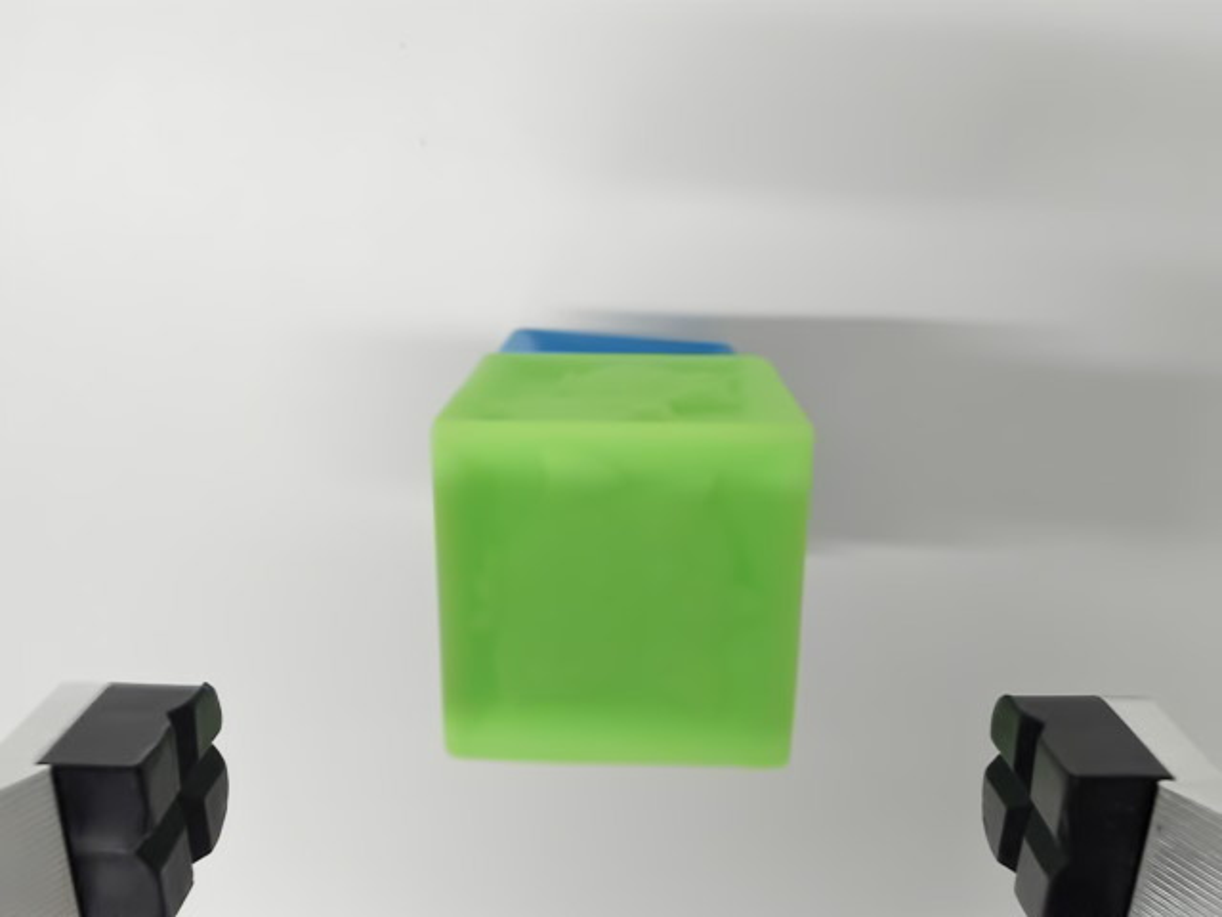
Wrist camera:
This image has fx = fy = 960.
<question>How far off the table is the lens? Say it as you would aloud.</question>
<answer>two hundred thirty-four millimetres</answer>
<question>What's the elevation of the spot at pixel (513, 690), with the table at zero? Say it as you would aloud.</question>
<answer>one hundred five millimetres</answer>
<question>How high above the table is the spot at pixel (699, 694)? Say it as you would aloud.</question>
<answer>one hundred four millimetres</answer>
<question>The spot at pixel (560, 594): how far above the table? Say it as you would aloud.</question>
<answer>one hundred six millimetres</answer>
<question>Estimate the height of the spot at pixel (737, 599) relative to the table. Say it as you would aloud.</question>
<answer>one hundred five millimetres</answer>
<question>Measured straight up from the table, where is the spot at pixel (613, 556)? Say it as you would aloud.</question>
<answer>one hundred six millimetres</answer>
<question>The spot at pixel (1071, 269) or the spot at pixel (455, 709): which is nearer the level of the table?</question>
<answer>the spot at pixel (1071, 269)</answer>
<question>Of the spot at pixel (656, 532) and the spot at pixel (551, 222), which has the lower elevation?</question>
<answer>the spot at pixel (551, 222)</answer>
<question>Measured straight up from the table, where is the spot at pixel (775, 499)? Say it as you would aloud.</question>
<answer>one hundred five millimetres</answer>
